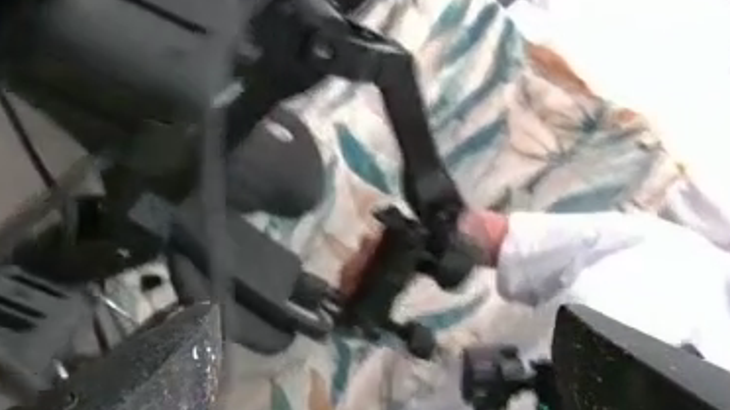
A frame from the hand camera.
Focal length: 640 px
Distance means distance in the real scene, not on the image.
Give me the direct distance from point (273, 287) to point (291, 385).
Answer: 2.2 feet.
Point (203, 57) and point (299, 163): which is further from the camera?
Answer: Point (299, 163).
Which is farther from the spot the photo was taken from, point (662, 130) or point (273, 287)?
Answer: Point (662, 130).
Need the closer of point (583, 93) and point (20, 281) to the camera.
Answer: Point (20, 281).
